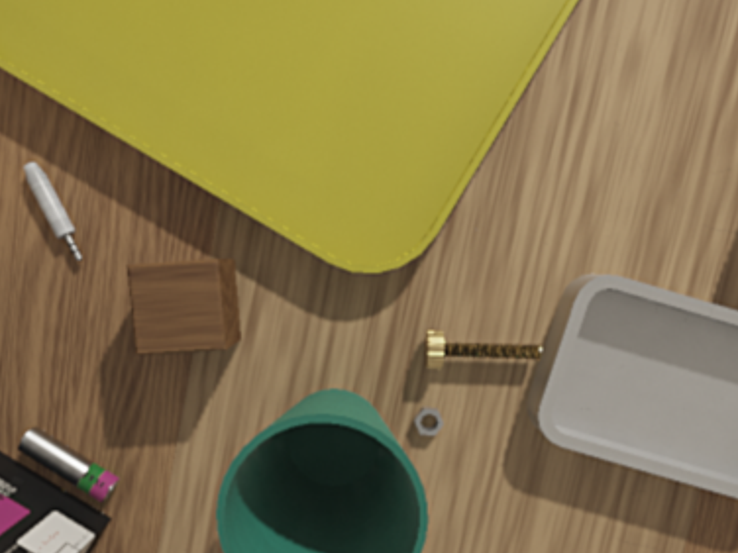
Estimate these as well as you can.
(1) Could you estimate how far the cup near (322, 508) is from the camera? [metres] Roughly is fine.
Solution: 0.30 m
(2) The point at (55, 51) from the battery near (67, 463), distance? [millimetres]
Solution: 201 mm
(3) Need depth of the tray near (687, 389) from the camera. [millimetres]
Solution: 326 mm
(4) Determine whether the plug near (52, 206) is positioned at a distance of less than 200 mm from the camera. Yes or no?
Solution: no
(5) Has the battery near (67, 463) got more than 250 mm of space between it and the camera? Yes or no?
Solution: yes
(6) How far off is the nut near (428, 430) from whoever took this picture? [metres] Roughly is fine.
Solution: 0.32 m
